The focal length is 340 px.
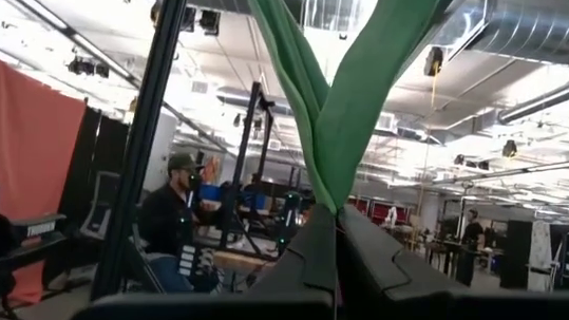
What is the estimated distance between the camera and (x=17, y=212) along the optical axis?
266.8cm

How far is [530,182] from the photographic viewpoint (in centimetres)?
471.7

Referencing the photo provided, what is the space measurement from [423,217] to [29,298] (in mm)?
4834

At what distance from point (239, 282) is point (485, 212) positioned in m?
4.33

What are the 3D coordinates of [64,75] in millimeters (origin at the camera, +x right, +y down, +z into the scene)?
(-2752, -1059, 4327)

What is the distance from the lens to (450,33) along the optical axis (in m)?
2.63

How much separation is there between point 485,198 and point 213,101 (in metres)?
4.31

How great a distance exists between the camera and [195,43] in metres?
4.29

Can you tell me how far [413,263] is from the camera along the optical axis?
0.218ft

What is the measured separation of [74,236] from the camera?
899mm

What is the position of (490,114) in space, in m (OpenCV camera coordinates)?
(2.810, -0.619, 4.574)

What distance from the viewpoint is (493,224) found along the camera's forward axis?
15.559 ft

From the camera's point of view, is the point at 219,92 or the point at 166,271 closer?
the point at 166,271

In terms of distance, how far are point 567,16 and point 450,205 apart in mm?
3190

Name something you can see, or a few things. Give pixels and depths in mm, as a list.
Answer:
- seated person [173, 226]: 2188 mm

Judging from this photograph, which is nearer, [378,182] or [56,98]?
[56,98]

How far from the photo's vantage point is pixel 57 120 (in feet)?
9.72
